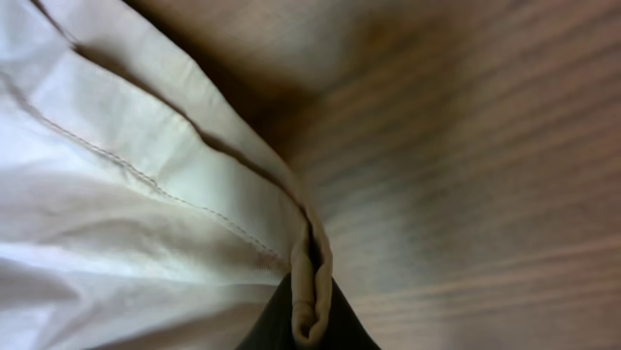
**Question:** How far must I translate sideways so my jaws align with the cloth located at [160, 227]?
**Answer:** left by 8.2 centimetres

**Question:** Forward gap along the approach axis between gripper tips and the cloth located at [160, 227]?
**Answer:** 7.3 centimetres

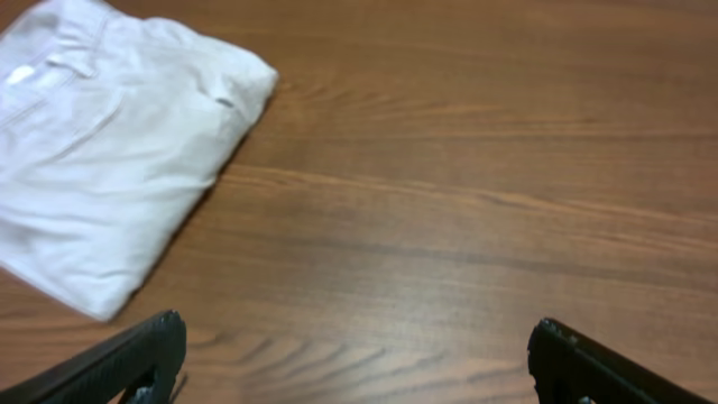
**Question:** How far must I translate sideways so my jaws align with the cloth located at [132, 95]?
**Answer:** left by 21.6 centimetres

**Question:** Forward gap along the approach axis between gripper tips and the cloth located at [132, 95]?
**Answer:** 28.2 centimetres

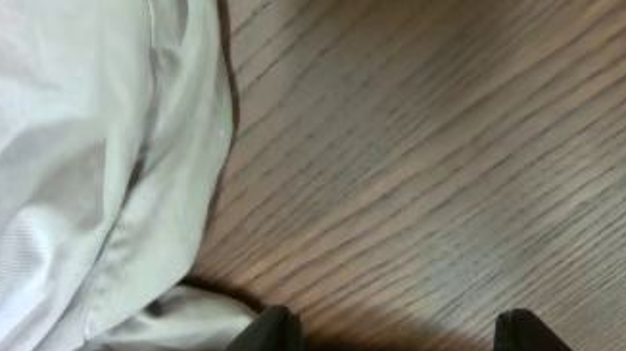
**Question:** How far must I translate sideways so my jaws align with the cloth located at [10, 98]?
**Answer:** left by 14.8 centimetres

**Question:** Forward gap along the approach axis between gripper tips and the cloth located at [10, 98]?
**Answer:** 14.4 centimetres

